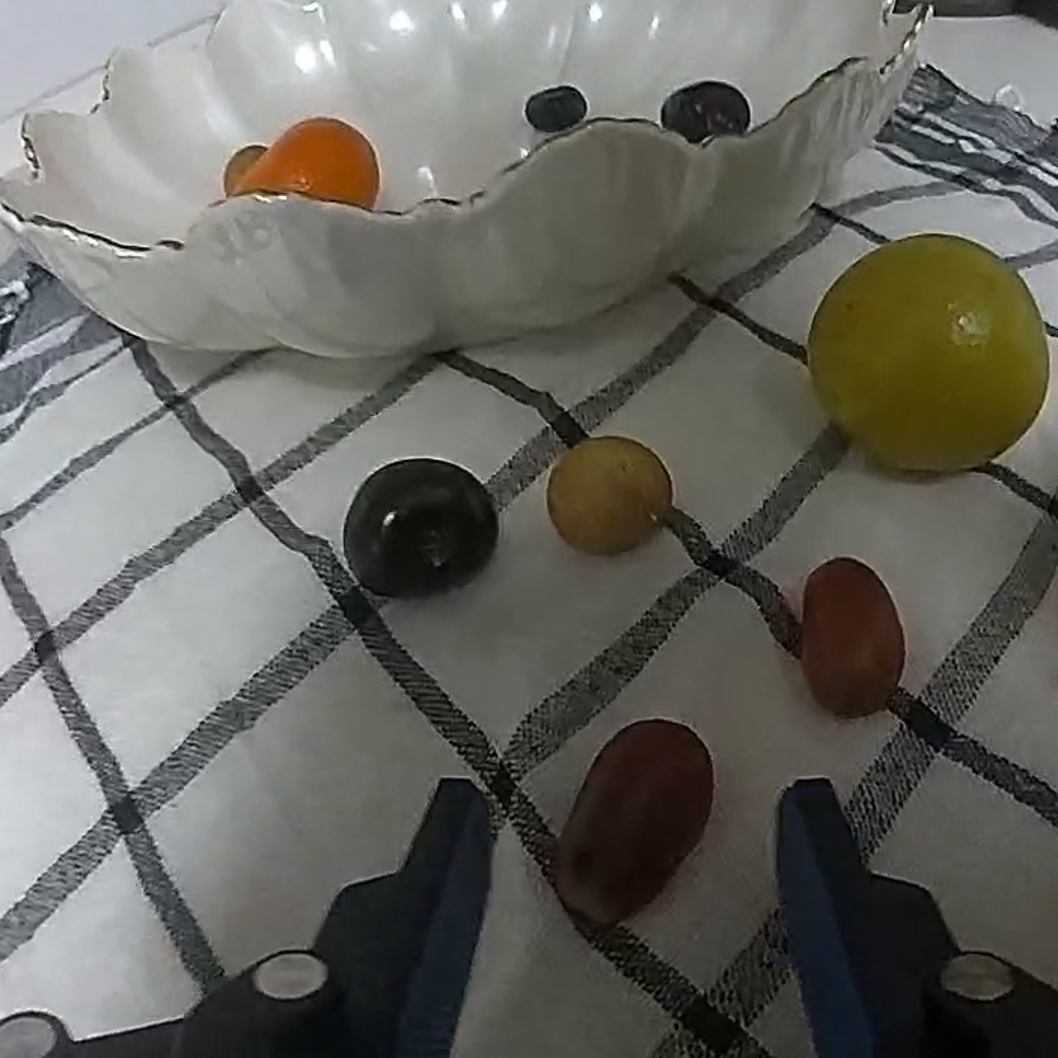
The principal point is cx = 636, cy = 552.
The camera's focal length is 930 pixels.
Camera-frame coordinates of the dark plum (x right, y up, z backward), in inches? (-1.5, 0.3, -6.5)
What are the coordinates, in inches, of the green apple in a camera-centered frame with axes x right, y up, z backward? (2.1, 1.6, -6.3)
